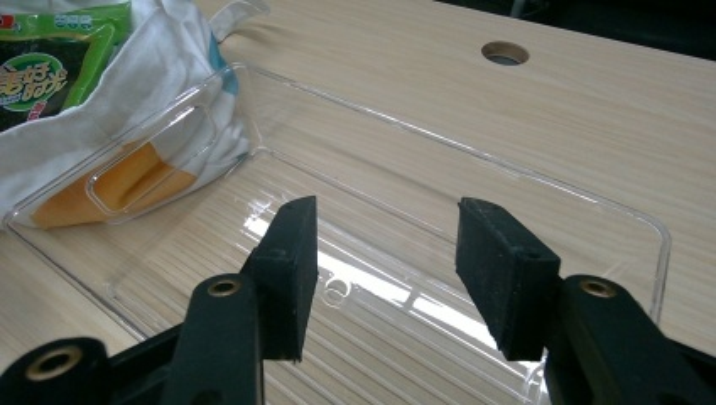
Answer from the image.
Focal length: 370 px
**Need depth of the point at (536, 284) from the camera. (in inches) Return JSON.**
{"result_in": 2.9}

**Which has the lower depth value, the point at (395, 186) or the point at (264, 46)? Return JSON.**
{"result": "point at (395, 186)"}

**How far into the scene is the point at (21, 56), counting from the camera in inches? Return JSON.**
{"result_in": 10.9}

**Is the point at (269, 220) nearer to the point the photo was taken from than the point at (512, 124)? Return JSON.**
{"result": true}

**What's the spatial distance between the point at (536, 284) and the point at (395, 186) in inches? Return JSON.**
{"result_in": 8.1}

